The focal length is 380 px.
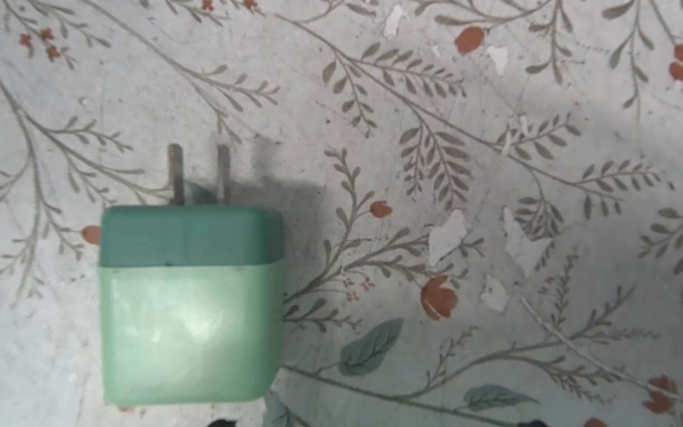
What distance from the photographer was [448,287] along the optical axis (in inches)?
4.65

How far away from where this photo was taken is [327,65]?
12.4 centimetres

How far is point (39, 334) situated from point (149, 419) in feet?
0.131

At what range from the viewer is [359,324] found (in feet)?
0.389

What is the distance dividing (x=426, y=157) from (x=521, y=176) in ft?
0.106

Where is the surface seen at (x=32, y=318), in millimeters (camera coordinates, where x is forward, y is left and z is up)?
(123, 91, -29)

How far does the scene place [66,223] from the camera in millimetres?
124

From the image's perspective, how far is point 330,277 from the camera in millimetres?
120

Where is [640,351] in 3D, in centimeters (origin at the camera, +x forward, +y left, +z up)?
(11.4, -10.0, -4.3)

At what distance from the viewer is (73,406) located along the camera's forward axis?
12.1 centimetres

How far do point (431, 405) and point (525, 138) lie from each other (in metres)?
0.087

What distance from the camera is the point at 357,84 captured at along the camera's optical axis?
4.86 inches

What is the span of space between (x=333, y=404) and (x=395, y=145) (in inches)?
3.12

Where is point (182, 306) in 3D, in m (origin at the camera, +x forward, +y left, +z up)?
(0.098, 0.039, -0.022)

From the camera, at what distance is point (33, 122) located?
127mm

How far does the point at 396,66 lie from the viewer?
0.404 feet

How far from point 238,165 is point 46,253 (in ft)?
0.202

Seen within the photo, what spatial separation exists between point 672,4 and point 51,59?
0.671 ft
